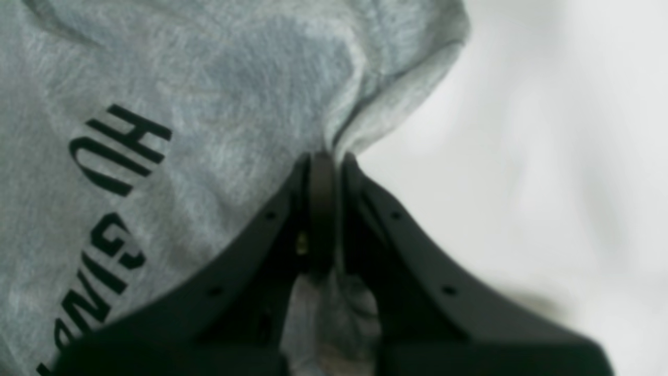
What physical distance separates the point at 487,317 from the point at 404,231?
1.16 inches

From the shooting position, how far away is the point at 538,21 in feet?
0.464

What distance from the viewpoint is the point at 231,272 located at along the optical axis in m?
0.064

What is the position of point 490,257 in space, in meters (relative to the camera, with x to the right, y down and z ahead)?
(0.081, 0.036, 0.150)

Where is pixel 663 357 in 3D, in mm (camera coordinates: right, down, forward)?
(157, 81, 132)

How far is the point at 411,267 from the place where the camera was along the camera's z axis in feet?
0.213

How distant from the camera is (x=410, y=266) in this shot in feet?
0.213

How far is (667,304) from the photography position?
0.432 ft

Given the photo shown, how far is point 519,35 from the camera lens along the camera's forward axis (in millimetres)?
144

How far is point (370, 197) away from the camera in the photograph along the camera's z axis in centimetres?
9.2

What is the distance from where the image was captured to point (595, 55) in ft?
0.449

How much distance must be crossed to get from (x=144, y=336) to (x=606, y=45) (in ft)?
0.682

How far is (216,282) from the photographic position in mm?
61

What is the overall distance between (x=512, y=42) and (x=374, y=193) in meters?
0.120

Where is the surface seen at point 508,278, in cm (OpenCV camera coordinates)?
(9.0, 4.7, 14.9)

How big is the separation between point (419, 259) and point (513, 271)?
11.2 centimetres

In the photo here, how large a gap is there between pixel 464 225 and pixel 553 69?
8.9 cm

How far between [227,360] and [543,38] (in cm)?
18.5
